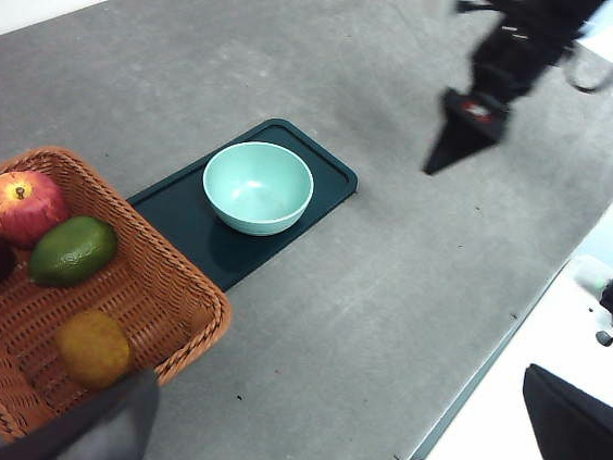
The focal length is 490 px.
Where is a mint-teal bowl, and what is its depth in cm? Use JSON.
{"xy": [258, 187], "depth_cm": 60.5}
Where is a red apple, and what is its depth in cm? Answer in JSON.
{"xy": [25, 207], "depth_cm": 45.9}
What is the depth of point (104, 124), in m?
0.635
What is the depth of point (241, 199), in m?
0.597
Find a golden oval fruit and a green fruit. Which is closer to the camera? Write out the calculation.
Golden oval fruit: at (94, 348), depth ~ 41.6 cm
Green fruit: at (72, 250), depth ~ 46.1 cm
Compare the depths: 41.6 < 46.1
Closer to the camera: golden oval fruit
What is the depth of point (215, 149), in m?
0.639
